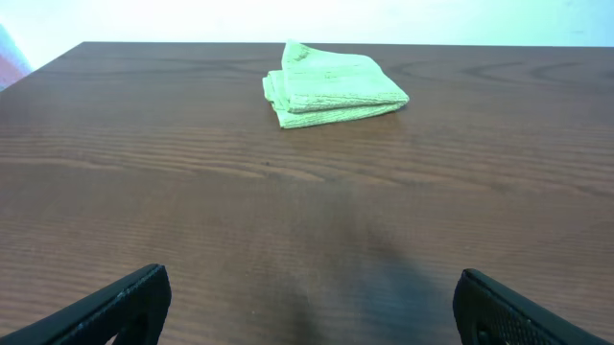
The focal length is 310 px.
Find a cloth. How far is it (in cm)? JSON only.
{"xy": [329, 87], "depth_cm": 37.5}
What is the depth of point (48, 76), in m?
0.510
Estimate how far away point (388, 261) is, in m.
0.246
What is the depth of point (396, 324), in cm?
21.2
